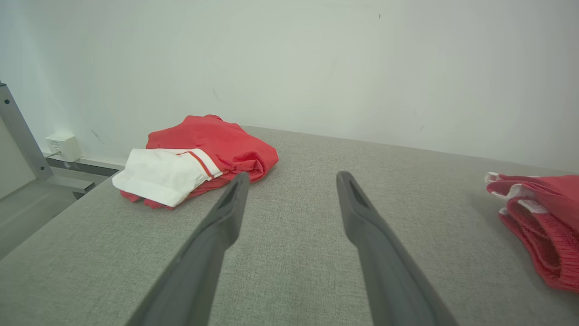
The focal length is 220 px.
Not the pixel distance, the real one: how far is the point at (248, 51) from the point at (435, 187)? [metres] 0.522m
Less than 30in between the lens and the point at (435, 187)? Yes
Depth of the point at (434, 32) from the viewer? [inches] 20.0in
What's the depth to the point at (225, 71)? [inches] 23.8in
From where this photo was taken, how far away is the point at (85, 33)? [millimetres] 603mm
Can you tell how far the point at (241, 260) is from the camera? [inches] 8.1in
